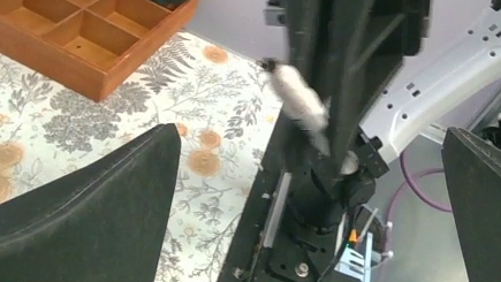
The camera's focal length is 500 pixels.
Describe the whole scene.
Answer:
A black robot arm with a gripper reaches down beside a surface covered in a floral and leaf pattern, with a small blurry whitish item near its fingers. A brown tray with compartments sits at the upper left, and a white curved frame and a purple cable are on the right. Dark gripper fingers from the camera's own side show at the left and right edges.
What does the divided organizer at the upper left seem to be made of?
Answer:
Brown wood
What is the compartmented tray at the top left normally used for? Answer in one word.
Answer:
Storage
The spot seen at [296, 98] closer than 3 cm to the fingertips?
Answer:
yes
